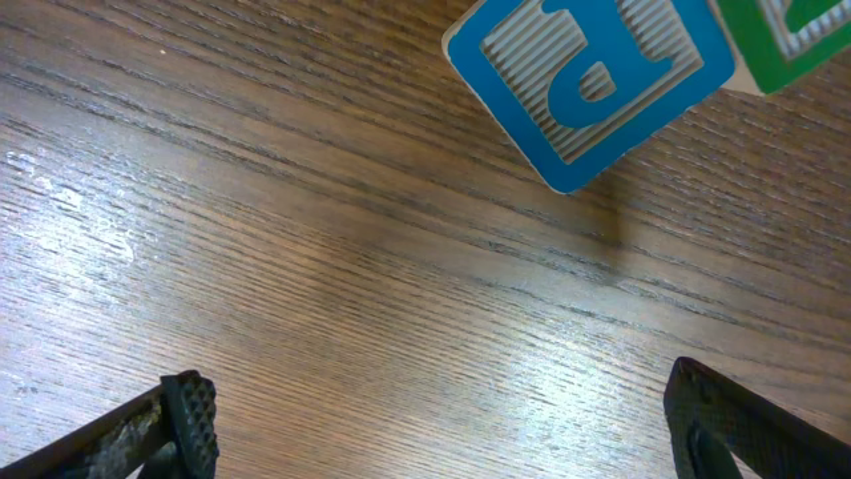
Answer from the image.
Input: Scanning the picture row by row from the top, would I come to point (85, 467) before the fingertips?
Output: No.
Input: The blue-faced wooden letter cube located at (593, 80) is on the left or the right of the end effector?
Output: Confirmed: right.
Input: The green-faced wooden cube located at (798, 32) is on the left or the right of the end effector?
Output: Confirmed: right.
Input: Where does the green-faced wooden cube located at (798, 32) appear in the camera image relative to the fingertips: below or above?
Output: The green-faced wooden cube located at (798, 32) appears above the fingertips in the camera image.
